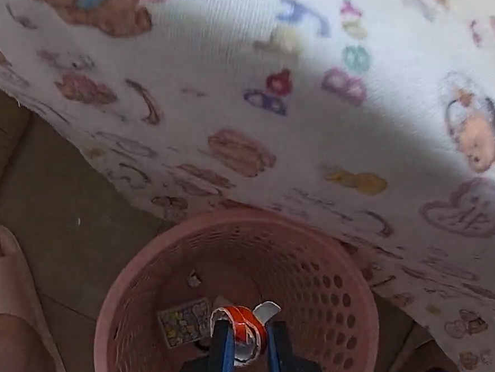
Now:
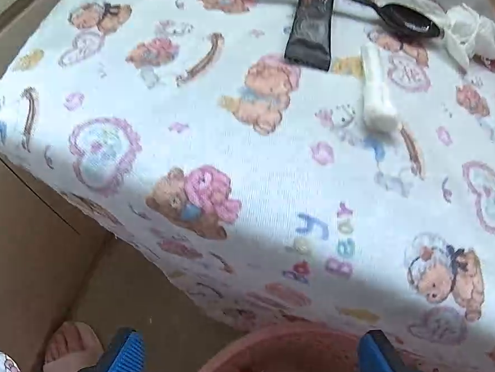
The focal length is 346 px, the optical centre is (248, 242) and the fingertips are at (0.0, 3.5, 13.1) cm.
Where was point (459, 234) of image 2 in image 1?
out of view
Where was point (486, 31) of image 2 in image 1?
out of view
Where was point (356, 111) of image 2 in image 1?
out of view
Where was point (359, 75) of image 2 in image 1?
out of view
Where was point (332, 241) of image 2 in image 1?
[335, 42]
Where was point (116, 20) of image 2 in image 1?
out of view
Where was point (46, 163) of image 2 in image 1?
out of view
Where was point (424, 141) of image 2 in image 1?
out of view
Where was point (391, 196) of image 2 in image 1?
[412, 13]
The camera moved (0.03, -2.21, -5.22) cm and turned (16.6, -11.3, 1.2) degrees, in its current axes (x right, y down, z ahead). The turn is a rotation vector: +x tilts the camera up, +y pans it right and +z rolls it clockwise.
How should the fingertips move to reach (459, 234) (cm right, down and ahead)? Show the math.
Same point in image 1: out of view, so can't triangulate
Depth ~ 12.1 cm
Right of the camera ~ 8.5 cm
Down from the camera ~ -0.3 cm
From the fingertips = (right, down, depth) - fingertips = (8.5, -0.3, 12.1) - (0.0, 3.5, 13.1) = (8.5, -3.8, -1.0) cm
If I closed now, would that point be between the fingertips? no
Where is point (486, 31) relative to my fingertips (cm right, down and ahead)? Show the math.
Same point in image 1: out of view, so can't triangulate
Depth ~ 14.6 cm
Right of the camera ~ 14.8 cm
Down from the camera ~ -13.1 cm
From the fingertips = (right, down, depth) - fingertips = (14.8, -13.1, 14.6) - (0.0, 3.5, 13.1) = (14.8, -16.6, 1.5) cm
If I closed now, would that point be between the fingertips? no
